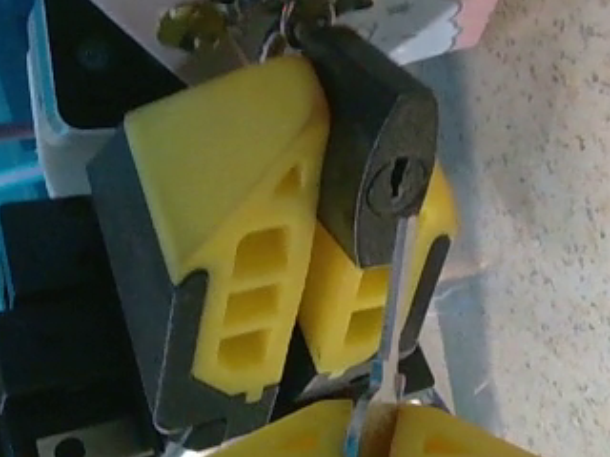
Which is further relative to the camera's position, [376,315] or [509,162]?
[509,162]

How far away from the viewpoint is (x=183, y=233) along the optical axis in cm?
12.4

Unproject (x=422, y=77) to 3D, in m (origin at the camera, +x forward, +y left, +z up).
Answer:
(0.291, -0.047, 0.060)

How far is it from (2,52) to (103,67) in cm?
58.0

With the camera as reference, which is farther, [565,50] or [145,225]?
[565,50]

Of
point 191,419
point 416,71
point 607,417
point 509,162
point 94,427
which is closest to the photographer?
point 191,419

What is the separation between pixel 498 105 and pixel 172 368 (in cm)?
12.4

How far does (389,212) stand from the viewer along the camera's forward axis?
0.398ft

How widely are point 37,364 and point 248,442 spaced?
9.5 cm

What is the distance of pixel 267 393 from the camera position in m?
0.152

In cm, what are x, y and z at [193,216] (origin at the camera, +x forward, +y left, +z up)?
(12.4, 1.8, 0.2)

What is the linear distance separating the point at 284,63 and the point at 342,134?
0.056 feet

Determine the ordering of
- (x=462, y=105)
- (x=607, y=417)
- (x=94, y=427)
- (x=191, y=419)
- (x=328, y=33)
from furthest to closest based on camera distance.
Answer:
1. (x=462, y=105)
2. (x=607, y=417)
3. (x=94, y=427)
4. (x=191, y=419)
5. (x=328, y=33)

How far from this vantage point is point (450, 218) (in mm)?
147

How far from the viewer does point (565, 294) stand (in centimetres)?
20.1

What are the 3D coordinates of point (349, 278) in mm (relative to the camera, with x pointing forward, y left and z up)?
(141, -9, -9)

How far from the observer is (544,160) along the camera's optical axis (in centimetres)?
18.7

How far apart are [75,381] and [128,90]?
0.254 feet

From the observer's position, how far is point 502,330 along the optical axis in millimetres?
283

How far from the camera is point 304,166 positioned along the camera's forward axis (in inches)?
4.80

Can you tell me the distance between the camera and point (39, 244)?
0.174 m
